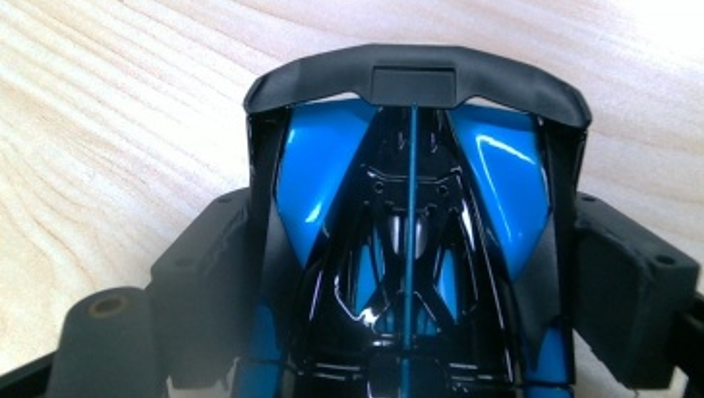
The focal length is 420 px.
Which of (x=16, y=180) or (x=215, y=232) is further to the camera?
(x=16, y=180)

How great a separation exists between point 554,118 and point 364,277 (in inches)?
1.74

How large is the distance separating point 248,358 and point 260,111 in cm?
4.5

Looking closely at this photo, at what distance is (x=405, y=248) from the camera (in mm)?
73

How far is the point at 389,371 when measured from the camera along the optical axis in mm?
69

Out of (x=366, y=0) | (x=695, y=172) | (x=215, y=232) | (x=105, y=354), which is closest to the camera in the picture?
(x=105, y=354)

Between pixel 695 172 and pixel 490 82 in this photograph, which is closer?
pixel 490 82

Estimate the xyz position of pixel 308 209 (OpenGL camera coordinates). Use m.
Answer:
(-0.008, -0.002, -0.076)

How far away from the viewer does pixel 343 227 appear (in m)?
0.075

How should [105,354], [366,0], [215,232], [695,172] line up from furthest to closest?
[366,0], [695,172], [215,232], [105,354]

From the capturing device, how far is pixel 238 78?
0.435 ft

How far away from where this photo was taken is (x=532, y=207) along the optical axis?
74 mm

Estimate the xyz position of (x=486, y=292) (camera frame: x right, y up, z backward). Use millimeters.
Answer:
(23, -16, -71)

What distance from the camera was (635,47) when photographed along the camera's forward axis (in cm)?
12.3

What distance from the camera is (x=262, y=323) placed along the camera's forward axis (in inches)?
2.93

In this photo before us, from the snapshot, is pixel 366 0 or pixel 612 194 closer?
pixel 612 194

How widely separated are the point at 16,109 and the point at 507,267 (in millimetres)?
155

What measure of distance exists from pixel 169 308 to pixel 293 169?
0.031 metres

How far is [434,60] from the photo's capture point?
78mm

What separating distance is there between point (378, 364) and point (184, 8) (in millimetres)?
134

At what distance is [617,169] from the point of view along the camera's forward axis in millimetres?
112

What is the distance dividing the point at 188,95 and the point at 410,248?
9.5 cm

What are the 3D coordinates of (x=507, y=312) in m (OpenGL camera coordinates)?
(0.026, -0.019, -0.071)
